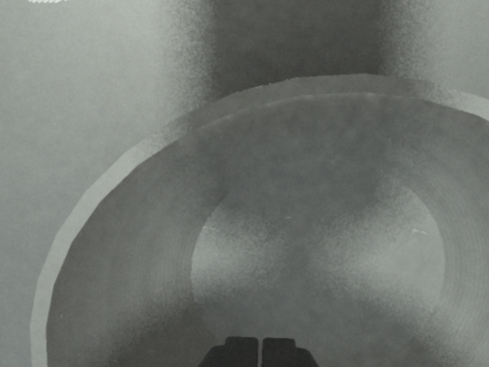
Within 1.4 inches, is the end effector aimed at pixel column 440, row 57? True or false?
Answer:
False
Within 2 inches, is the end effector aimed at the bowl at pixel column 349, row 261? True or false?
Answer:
True
